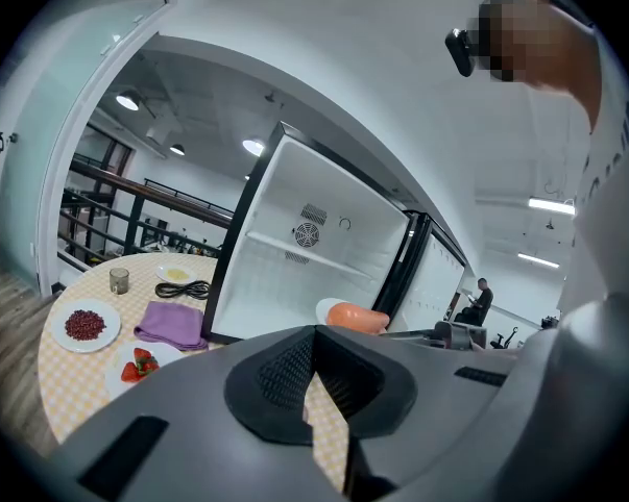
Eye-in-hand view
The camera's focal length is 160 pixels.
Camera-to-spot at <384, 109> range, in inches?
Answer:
45.1
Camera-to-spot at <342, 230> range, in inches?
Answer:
21.6
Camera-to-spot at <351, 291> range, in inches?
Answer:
19.2
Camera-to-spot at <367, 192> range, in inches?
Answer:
13.0
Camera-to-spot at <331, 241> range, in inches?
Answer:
21.2
